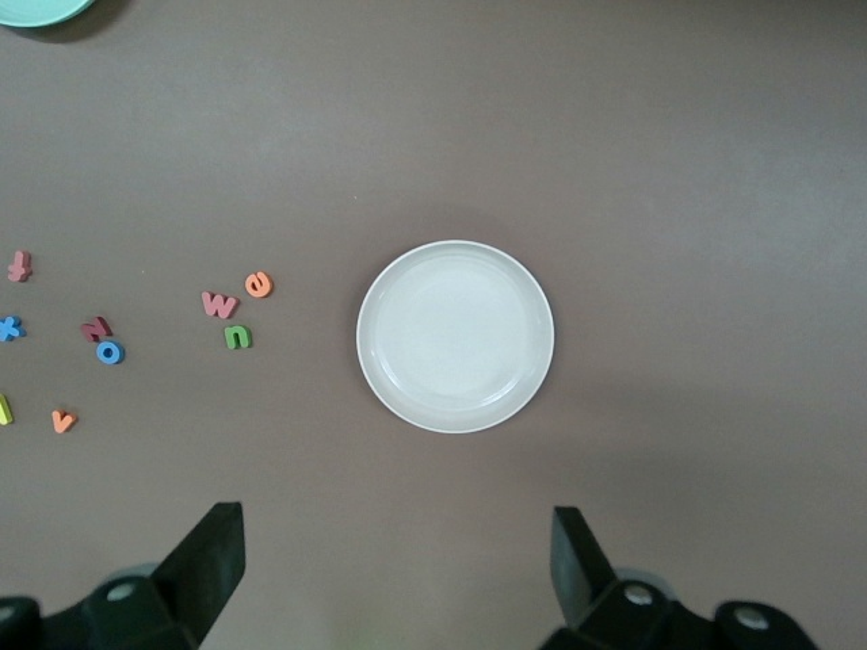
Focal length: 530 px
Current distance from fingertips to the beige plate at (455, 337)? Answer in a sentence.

The beige plate at (455, 337) is located 38.6cm from the end effector's fingertips.

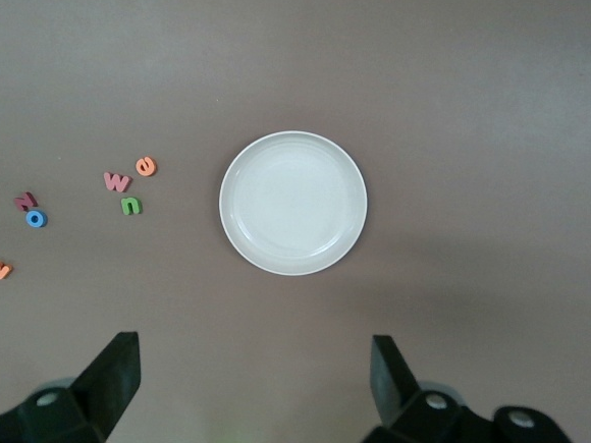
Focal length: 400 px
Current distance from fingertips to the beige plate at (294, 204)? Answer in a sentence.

The beige plate at (294, 204) is located 39.0cm from the end effector's fingertips.

